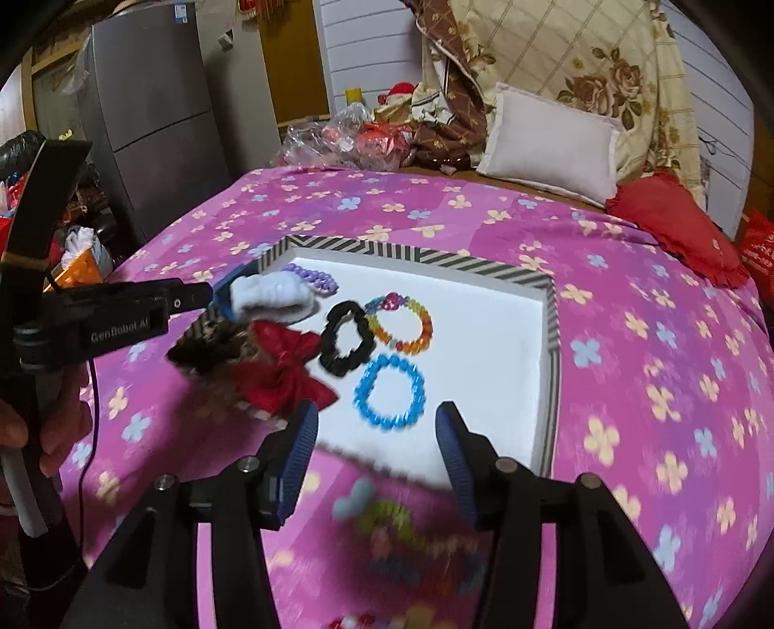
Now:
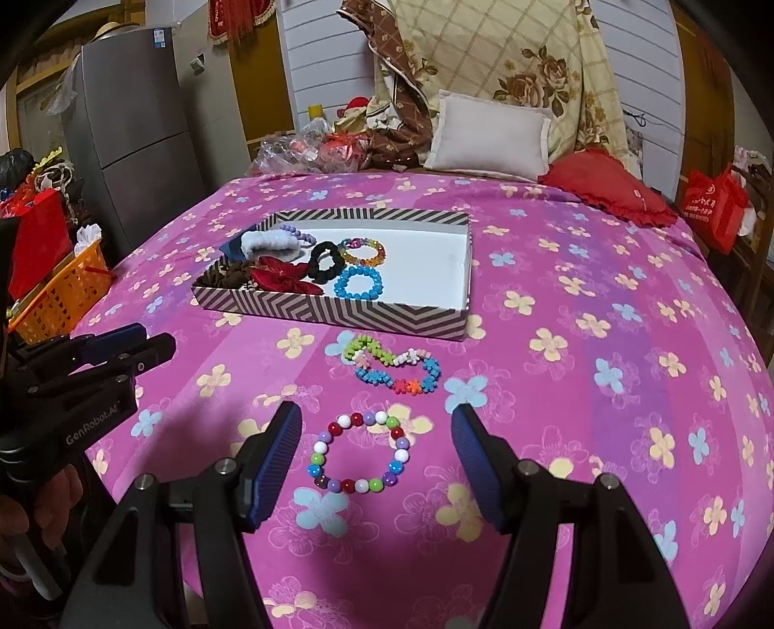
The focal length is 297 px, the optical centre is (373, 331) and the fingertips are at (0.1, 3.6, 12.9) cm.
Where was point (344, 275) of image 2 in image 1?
[370, 368]
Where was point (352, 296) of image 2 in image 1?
[379, 419]
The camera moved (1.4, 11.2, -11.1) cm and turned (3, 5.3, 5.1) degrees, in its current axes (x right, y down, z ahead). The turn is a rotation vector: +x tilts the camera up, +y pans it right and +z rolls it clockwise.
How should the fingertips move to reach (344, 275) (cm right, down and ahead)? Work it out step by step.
Match in image 1: (370, 368)
Lens distortion: small
Without the rotation = (370, 368) rotated by (-3, -5.3, -5.1) degrees = (346, 385)
Disparity in y = 385 - 275 = 110 px
Pixels from centre = 385 - 331 = 54 px
Depth = (focal length * move down - pixels from centre * move ahead) / disparity = (297 * 11.2 - 54 * (-11.1)) / 110 = (3326.4 - (-599.4)) / 110 = 3925.8 / 110 = 35.7 cm
Right of the camera = (x - centre x) * depth / focal length = (344 - 373) * 35.7 / 297 = -3.5 cm
Down from the camera = (y - centre y) * depth / focal length = (275 - 331) * 35.7 / 297 = -6.7 cm
Offset = (right, down, depth) - fingertips = (-3.5, -6.7, 35.7) - (0.1, 3.6, 12.9) = (-3.6, -10.3, 22.8) cm
Between the fingers? no
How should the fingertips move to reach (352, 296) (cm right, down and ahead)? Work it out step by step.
Match in image 1: (379, 419)
Lens distortion: small
Without the rotation = (379, 419) rotated by (-3, -5.3, -5.1) degrees = (360, 437)
Disparity in y = 437 - 296 = 141 px
Pixels from centre = 437 - 331 = 106 px
Depth = (focal length * move down - pixels from centre * move ahead) / disparity = (297 * 11.2 - 106 * (-11.1)) / 141 = (3326.4 - (-1176.6)) / 141 = 4503 / 141 = 31.9 cm
Right of the camera = (x - centre x) * depth / focal length = (352 - 373) * 31.9 / 297 = -2.3 cm
Down from the camera = (y - centre y) * depth / focal length = (296 - 331) * 31.9 / 297 = -3.8 cm
Offset = (right, down, depth) - fingertips = (-2.3, -3.8, 31.9) - (0.1, 3.6, 12.9) = (-2.4, -7.4, 19.0) cm
Between the fingers? no
